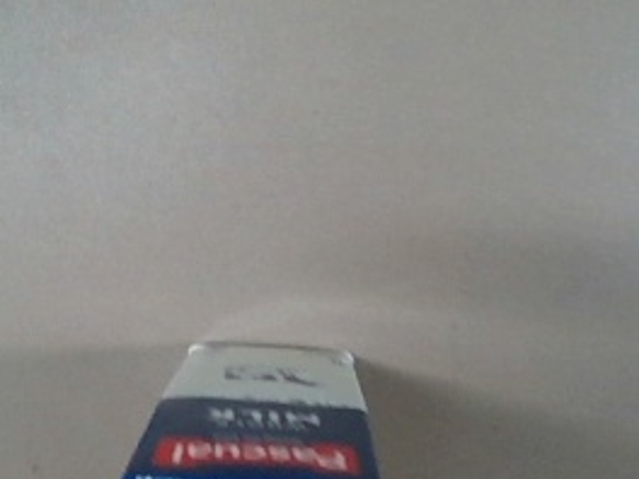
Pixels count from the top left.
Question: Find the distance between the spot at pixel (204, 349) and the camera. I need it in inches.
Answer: The camera is 16.3 inches from the spot at pixel (204, 349).

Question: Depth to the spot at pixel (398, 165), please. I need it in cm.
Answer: Estimated at 42.4 centimeters.

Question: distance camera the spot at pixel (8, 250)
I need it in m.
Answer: Maybe 0.421 meters.

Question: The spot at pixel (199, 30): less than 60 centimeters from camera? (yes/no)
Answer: Yes.

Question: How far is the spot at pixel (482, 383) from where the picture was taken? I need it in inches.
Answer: Its depth is about 17.0 inches.

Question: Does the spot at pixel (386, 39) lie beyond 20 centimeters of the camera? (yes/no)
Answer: Yes.

